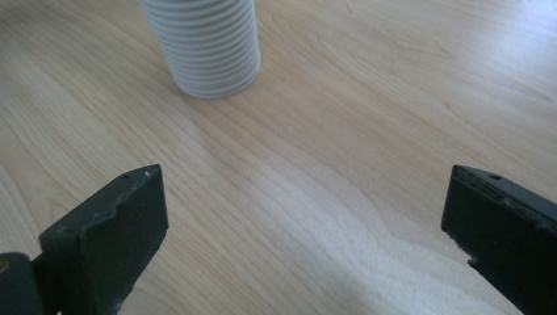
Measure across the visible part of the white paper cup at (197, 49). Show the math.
Actual size ~ 6.7 cm
Opposite edges: (162, 49), (258, 49)
Size in pixels = 258 - 162 = 96 px
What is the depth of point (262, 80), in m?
0.230
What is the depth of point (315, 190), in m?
0.180
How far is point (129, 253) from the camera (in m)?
0.070
